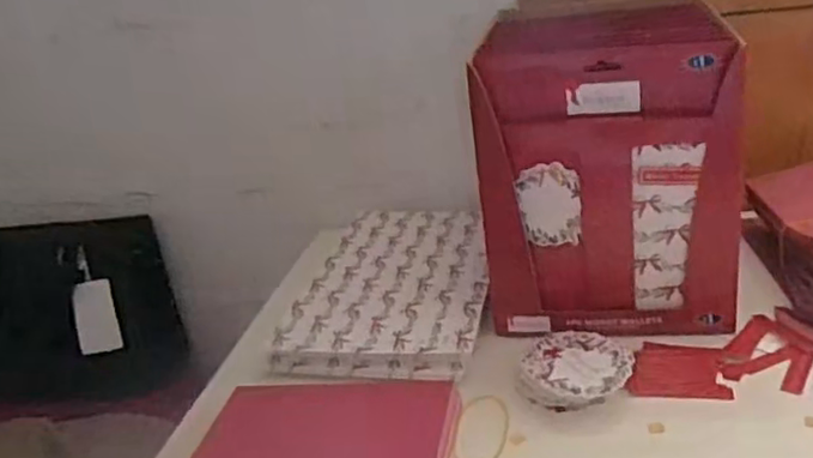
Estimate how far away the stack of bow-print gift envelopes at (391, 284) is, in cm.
70.0
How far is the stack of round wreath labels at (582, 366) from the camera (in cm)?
54.3
